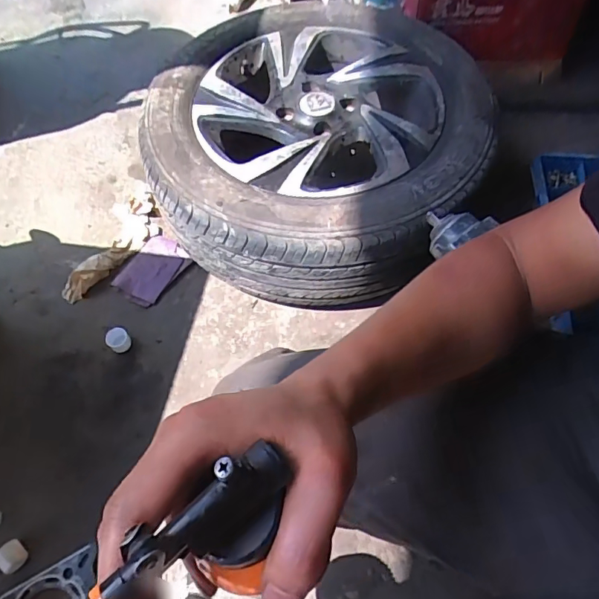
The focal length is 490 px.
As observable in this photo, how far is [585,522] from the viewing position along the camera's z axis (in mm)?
363

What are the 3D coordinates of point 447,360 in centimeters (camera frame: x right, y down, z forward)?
(10.3, 4.2, 33.8)

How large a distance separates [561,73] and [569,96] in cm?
5.6

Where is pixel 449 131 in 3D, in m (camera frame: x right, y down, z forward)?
(0.252, -0.283, 0.825)

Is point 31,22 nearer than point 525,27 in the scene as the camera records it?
No

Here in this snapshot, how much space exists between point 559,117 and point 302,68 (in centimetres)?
61.7

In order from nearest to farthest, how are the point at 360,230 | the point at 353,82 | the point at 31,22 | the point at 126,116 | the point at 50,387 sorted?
the point at 360,230 < the point at 50,387 < the point at 353,82 < the point at 126,116 < the point at 31,22

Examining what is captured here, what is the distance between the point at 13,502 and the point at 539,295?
783 millimetres

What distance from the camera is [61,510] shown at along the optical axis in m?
0.72

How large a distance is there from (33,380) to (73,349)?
0.257 feet

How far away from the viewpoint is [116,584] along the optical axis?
0.17 meters

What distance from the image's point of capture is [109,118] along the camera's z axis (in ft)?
3.75

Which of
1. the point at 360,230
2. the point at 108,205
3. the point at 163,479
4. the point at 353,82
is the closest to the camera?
the point at 163,479

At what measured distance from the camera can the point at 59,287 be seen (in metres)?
0.91

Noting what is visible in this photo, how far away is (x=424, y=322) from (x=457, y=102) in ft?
2.21

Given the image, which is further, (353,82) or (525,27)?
(525,27)

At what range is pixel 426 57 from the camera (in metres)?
0.92

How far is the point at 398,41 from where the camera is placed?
0.94m

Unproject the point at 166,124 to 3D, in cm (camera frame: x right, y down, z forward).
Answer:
(-22.2, -29.2, 80.8)

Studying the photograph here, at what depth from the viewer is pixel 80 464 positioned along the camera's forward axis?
29.25 inches

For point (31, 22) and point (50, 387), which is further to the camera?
point (31, 22)

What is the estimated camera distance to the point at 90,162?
1084 mm

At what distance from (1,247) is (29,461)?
466mm
